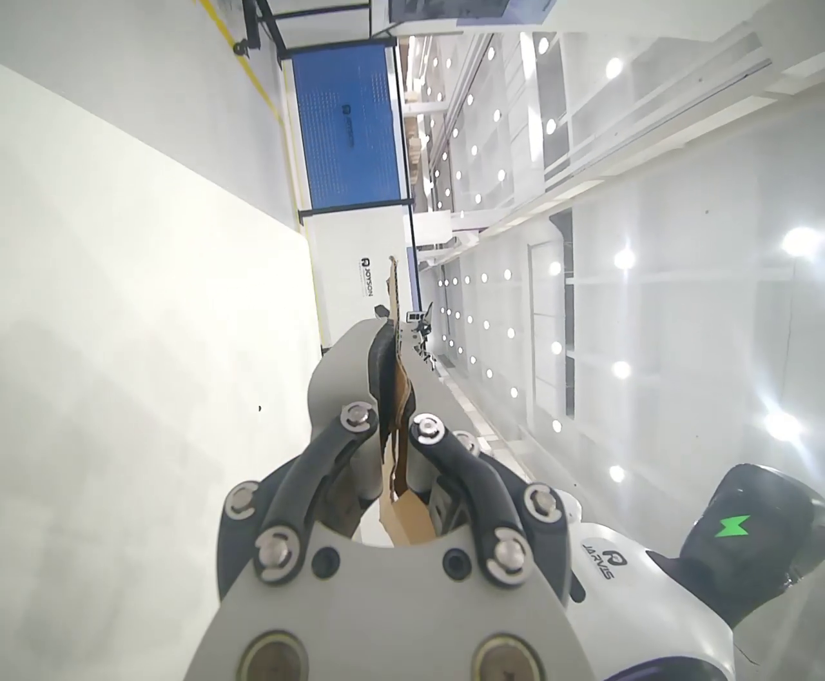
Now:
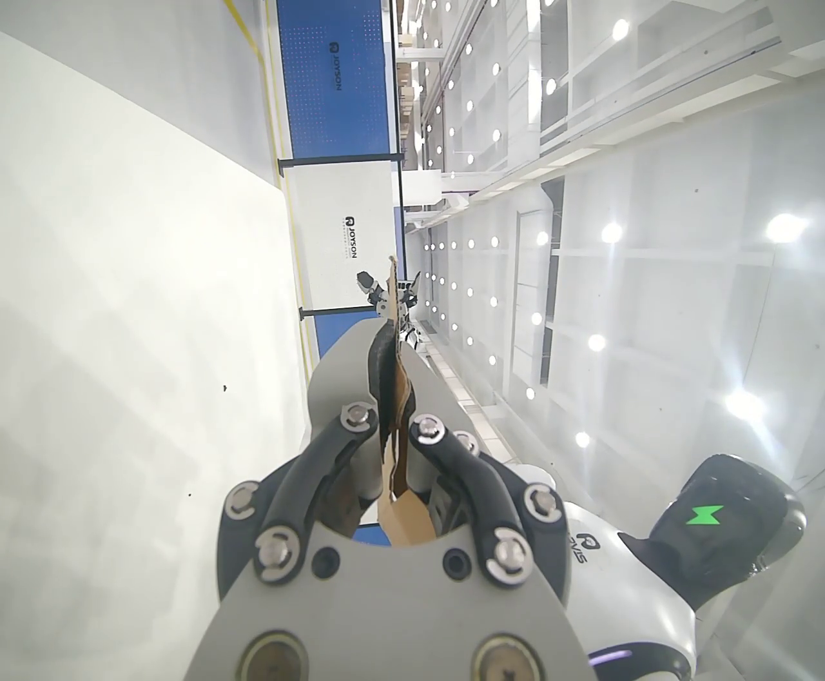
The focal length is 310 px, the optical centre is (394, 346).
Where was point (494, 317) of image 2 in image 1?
[512, 349]
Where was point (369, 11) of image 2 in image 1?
[376, 74]
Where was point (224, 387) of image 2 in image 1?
[259, 408]
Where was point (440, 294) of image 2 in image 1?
[456, 328]
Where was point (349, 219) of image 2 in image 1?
[365, 260]
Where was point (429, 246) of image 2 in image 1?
[443, 282]
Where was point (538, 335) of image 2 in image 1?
[560, 365]
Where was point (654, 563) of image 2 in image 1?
[686, 581]
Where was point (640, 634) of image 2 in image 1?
[672, 649]
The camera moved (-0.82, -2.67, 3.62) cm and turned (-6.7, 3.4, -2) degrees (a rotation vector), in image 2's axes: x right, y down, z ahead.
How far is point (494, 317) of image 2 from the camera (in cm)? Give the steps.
Match in image 1: (512, 349)
Lens distortion: small
Corrected for the turn = (512, 349) rotated by (6.7, -3.4, 2) degrees = (492, 317)
Shift in x = 492 - 494 = -2 px, too small to triangulate
Depth by eye ≈ 686.1 cm
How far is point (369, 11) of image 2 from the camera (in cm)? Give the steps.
Match in image 1: (376, 74)
Lens distortion: too large to triangulate
Depth by eye ≈ 252.8 cm
